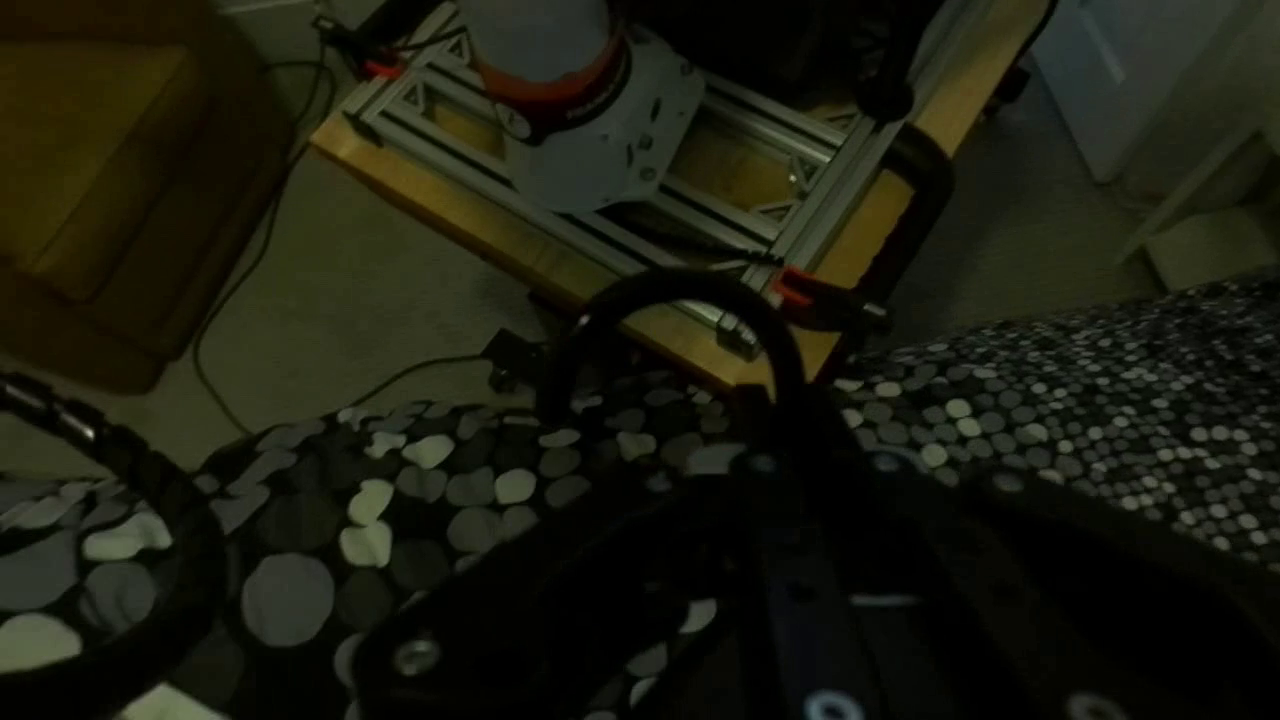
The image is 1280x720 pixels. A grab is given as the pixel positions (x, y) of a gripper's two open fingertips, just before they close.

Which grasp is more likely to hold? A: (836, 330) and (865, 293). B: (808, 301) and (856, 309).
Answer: A

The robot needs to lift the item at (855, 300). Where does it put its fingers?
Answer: [[817, 330], [831, 275]]

